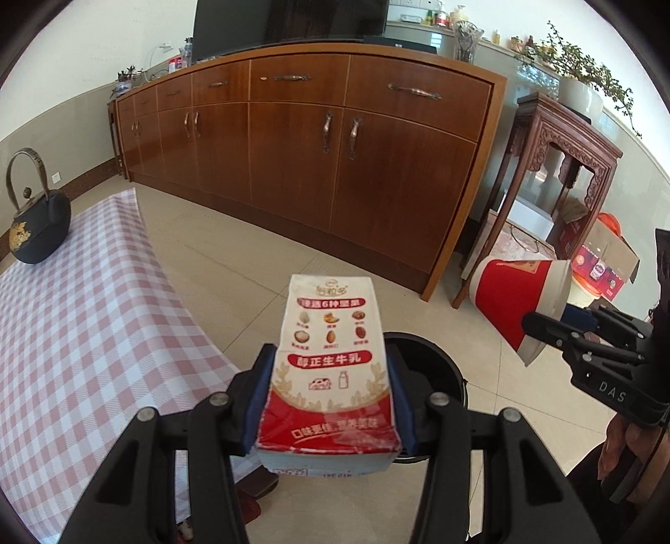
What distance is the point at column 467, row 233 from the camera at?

Depth: 104.8cm.

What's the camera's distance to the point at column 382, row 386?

9.4cm, roughly.

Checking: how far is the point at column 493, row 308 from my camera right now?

About 17.4cm.

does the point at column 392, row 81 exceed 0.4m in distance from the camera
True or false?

True

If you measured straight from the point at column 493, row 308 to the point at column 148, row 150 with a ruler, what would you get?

Estimated: 185.3cm.

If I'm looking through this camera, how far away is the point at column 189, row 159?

About 104.1cm.

